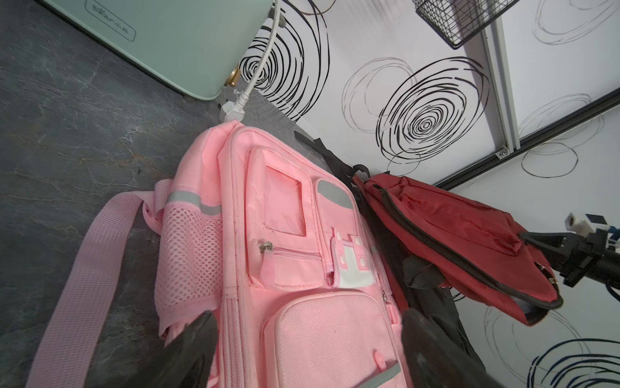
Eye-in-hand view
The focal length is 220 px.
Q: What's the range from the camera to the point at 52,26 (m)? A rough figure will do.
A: around 0.21 m
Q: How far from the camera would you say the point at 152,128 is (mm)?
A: around 237 mm
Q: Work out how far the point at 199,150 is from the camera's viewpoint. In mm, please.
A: around 201 mm
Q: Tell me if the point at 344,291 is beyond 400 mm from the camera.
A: no
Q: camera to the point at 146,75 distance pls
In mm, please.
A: around 263 mm
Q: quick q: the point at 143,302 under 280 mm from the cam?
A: yes
